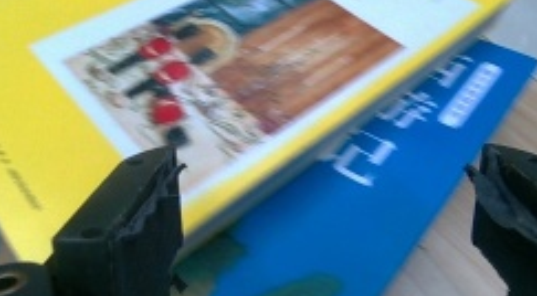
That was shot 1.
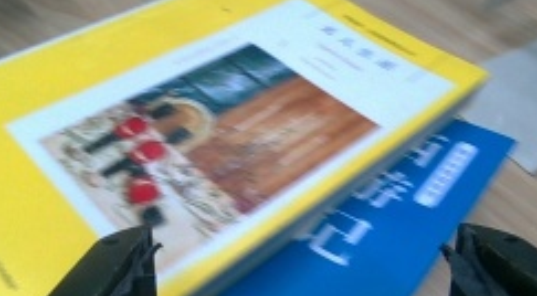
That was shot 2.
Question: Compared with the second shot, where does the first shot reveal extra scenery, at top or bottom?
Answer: bottom

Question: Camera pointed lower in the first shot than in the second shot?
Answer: yes

